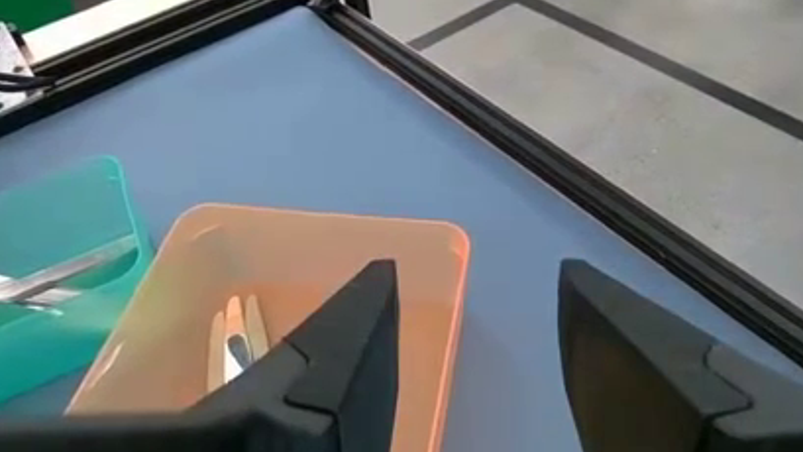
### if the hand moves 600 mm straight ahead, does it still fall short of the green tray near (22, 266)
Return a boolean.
false

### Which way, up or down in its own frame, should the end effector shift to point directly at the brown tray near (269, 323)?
down

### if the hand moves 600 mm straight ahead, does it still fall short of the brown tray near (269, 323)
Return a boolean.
false

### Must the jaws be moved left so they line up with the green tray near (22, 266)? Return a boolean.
true

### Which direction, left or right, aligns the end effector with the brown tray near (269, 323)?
left

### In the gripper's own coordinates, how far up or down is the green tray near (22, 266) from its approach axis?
down 152 mm

